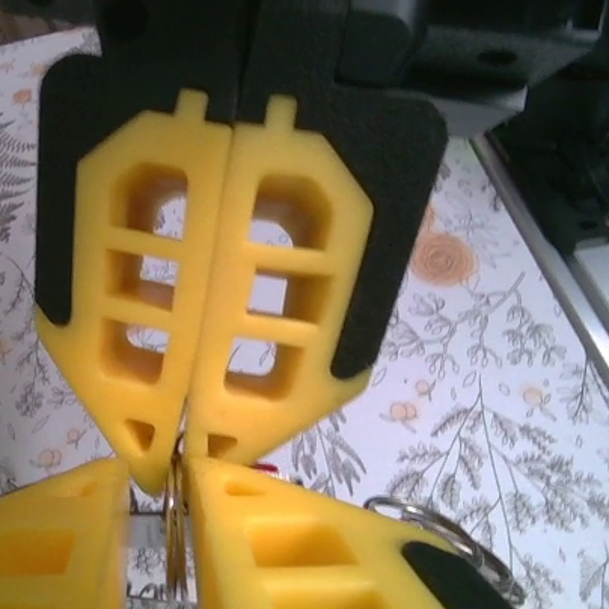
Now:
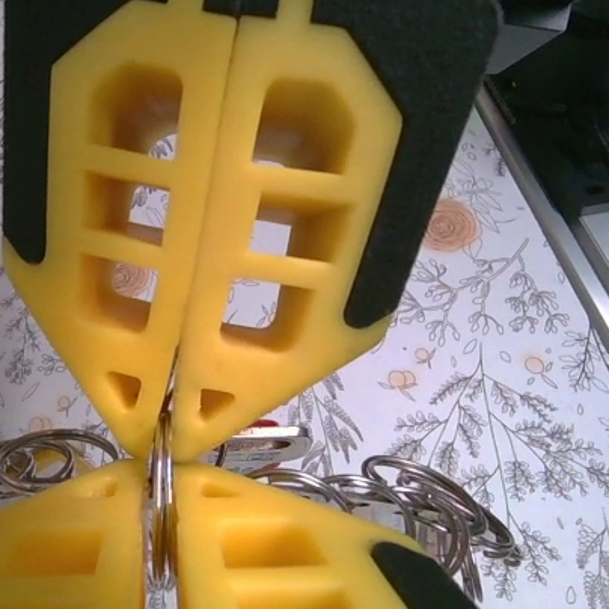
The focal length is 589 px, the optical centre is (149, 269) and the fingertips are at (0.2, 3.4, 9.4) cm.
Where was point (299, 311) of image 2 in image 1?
[292, 365]
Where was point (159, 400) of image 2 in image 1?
[170, 443]
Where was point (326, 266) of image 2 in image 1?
[313, 327]
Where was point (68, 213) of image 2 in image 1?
[91, 284]
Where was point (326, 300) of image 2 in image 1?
[314, 356]
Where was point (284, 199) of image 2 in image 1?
[276, 270]
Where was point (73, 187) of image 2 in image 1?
[95, 263]
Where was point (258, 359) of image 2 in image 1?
[257, 407]
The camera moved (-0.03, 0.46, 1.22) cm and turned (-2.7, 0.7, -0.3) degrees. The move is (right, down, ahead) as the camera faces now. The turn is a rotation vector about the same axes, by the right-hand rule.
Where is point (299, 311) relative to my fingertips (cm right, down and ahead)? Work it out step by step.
In image 1: (292, 365)
Lens distortion: small
Corrected for the turn = (292, 365) rotated by (2.7, -0.7, 0.3) degrees = (283, 337)
Shift in y = 337 - 311 = 26 px
Pixels from centre = 337 - 269 = 68 px
Depth = (focal length * move down - pixels from centre * move ahead) / shift = (589 * 0.46 - 68 * 1.22) / 26 = (270.94 - 82.96) / 26 = 187.98 / 26 = 7.2 cm
Right of the camera = (x - centre x) * depth / focal length = (299 - 149) * 7.2 / 589 = 1.8 cm
Down from the camera = (y - centre y) * depth / focal length = (311 - 269) * 7.2 / 589 = 0.5 cm
Offset = (right, down, depth) - fingertips = (1.8, 0.5, 7.2) - (0.2, 3.4, 9.4) = (1.6, -2.9, -2.2) cm
Between the fingers? no
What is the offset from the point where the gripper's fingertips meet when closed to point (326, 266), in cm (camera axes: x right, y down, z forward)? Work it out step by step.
In image 1: (313, 327)
Lens distortion: small
Corrected for the turn = (313, 327) rotated by (2.7, -0.7, 0.3) degrees = (304, 300)
Shift in y = 300 - 266 = 34 px
Pixels from centre = 300 - 269 = 31 px
Depth = (focal length * move down - pixels from centre * move ahead) / shift = (589 * 0.46 - 31 * 1.22) / 34 = (270.94 - 37.82) / 34 = 233.12 / 34 = 6.9 cm
Right of the camera = (x - centre x) * depth / focal length = (326 - 149) * 6.9 / 589 = 2.1 cm
Down from the camera = (y - centre y) * depth / focal length = (266 - 269) * 6.9 / 589 = 0.0 cm
Offset = (right, down, depth) - fingertips = (2.1, 0.0, 6.9) - (0.2, 3.4, 9.4) = (1.9, -3.4, -2.5) cm
Between the fingers? no
